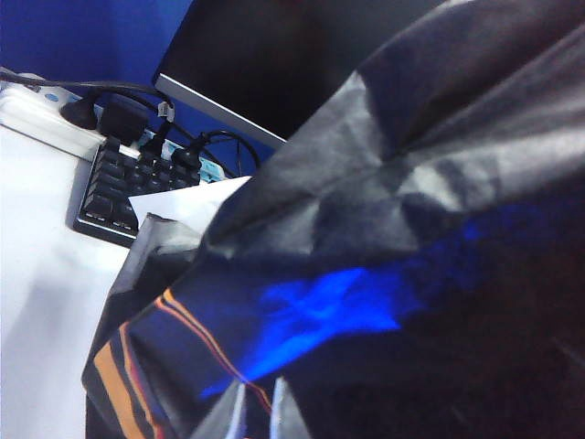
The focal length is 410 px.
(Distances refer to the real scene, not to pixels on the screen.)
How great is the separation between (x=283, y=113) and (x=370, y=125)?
382 mm

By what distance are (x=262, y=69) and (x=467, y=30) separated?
0.368 m

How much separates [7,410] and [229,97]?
333mm

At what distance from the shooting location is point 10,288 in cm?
28.7

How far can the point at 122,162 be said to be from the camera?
448 millimetres

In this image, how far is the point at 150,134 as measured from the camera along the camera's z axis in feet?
1.770

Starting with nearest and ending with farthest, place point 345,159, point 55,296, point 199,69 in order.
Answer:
point 345,159, point 55,296, point 199,69

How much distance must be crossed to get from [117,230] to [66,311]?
97 millimetres

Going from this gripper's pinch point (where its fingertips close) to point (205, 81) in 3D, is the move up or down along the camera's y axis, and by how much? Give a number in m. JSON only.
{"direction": "up", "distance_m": 0.180}

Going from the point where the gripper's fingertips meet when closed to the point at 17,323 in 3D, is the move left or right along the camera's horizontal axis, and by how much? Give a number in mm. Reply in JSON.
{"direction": "left", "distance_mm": 175}

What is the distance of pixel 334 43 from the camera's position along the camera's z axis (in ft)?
1.492

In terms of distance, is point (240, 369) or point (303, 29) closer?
point (240, 369)

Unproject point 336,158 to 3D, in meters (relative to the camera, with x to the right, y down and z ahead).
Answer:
(0.010, -0.017, 0.112)

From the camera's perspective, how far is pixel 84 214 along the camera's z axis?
371mm

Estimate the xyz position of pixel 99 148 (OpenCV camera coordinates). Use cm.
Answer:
(-22.1, -7.9, 45.8)

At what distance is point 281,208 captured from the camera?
0.114 meters

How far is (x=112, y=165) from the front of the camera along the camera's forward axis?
42.9 cm

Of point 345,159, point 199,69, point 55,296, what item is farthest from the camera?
point 199,69

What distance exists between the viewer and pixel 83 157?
1.544ft

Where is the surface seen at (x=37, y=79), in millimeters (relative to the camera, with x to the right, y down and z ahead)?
(-321, -173, 509)

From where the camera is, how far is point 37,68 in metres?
0.533

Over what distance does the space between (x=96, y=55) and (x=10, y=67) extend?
0.104m

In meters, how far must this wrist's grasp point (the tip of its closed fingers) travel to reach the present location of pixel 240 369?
0.031

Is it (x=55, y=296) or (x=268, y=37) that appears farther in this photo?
(x=268, y=37)

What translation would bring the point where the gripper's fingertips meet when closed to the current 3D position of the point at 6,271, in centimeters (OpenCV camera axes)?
(-20.0, -0.2, 20.2)

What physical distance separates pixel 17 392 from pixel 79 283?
10.2 cm
